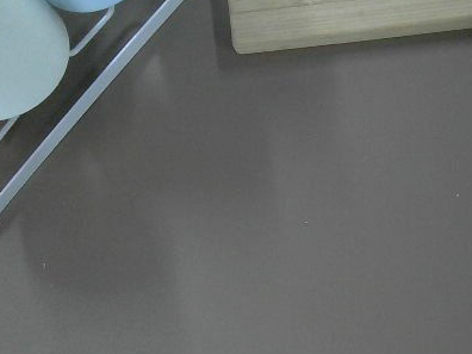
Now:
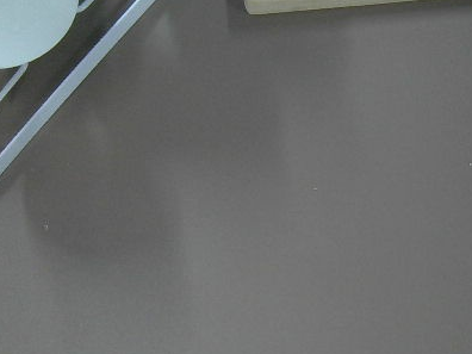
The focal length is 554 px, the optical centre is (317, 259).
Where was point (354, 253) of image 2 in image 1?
[346, 284]
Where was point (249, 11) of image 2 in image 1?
[238, 51]
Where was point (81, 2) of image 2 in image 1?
[73, 48]
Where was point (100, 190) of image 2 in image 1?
[96, 227]
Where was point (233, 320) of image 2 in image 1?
[228, 352]
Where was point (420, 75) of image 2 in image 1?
[407, 109]
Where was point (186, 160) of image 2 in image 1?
[179, 196]
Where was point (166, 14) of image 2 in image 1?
[157, 55]
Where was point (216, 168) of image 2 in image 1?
[209, 204]
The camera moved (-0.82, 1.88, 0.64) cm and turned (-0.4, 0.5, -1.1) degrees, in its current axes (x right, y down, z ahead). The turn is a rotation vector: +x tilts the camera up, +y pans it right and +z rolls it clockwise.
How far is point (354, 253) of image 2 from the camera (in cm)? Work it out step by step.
Match in image 1: (346, 284)
Lens distortion: small
With the camera's turn undone = (346, 284) rotated by (0.4, -0.5, 1.1) degrees = (341, 281)
Shift in y = 281 − 253 = 28 px
Pixels from centre = 281 − 259 = 22 px
Depth = (focal length × move down − pixels from centre × move ahead) / shift = (554 × 1.88 − 22 × 0.64) / 28 = (1041.52 − 14.08) / 28 = 1027.44 / 28 = 36.7 cm
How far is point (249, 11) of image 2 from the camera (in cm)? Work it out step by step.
Match in image 1: (238, 51)
Lens distortion: small
With the camera's turn undone = (238, 51) rotated by (0.4, -0.5, 1.1) degrees = (237, 45)
Shift in y = 45 − 11 = 34 px
Pixels from centre = 45 − 259 = -214 px
Depth = (focal length × move down − pixels from centre × move ahead) / shift = (554 × 1.88 − (-214) × 0.64) / 34 = (1041.52 − (-136.96)) / 34 = 1178.48 / 34 = 34.7 cm
